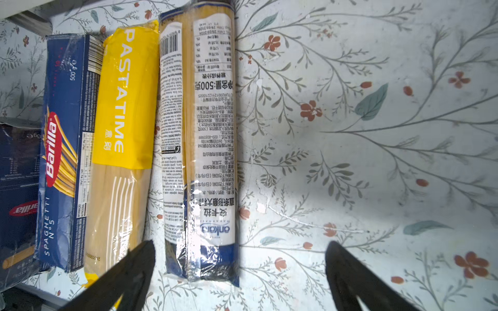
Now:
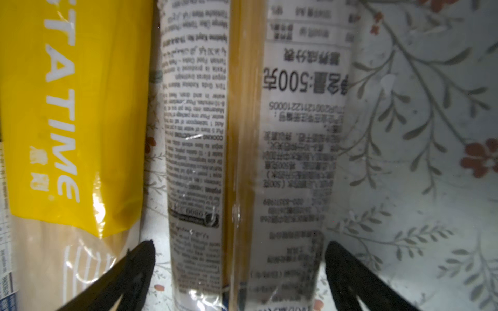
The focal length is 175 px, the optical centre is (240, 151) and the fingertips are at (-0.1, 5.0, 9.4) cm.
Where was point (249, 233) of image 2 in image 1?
[193, 153]
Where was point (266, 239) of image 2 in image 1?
[201, 156]
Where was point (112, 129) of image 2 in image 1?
[139, 117]
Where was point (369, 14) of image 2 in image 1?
[246, 56]
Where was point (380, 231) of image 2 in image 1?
[271, 159]
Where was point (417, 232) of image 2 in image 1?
[290, 156]
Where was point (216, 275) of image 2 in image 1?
[181, 179]
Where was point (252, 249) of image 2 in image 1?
[195, 161]
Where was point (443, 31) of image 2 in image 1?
[277, 57]
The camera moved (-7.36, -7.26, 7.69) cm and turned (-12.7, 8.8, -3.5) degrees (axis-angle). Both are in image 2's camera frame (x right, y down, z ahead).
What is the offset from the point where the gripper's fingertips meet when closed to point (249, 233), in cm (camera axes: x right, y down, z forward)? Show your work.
In image 1: (193, 153)
Lens distortion: small
With the camera's turn undone = (193, 153) rotated by (12.7, -8.8, 3.5) degrees = (162, 109)
Shift in y = 109 - 233 = -124 px
Pixels from centre = 109 - 151 = -42 px
Depth = (focal length * move down - pixels from centre * move ahead) / shift = (175 * (-7.26) - (-42) * 7.69) / (-124) = (-1270.5 - (-322.98)) / (-124) = -947.52 / (-124) = 7.6 cm
Right of the camera: about 0.4 cm
Down from the camera: about 3.4 cm
Offset = (right, down, depth) - fingertips = (0.4, 3.4, 7.6) - (-0.1, 5.0, 9.4) = (0.5, -1.6, -1.8) cm
Between the fingers? no
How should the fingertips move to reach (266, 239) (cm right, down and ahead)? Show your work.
In image 1: (201, 156)
Lens distortion: small
With the camera's turn undone = (201, 156) rotated by (12.7, -8.8, 3.5) degrees = (171, 113)
Shift in y = 113 - 239 = -126 px
Pixels from centre = 113 - 151 = -38 px
Depth = (focal length * move down - pixels from centre * move ahead) / shift = (175 * (-7.26) - (-38) * 7.69) / (-126) = (-1270.5 - (-292.22)) / (-126) = -978.28 / (-126) = 7.8 cm
Right of the camera: about 1.2 cm
Down from the camera: about 3.7 cm
Offset = (right, down, depth) - fingertips = (1.2, 3.7, 7.8) - (-0.1, 5.0, 9.4) = (1.3, -1.3, -1.6) cm
Between the fingers? no
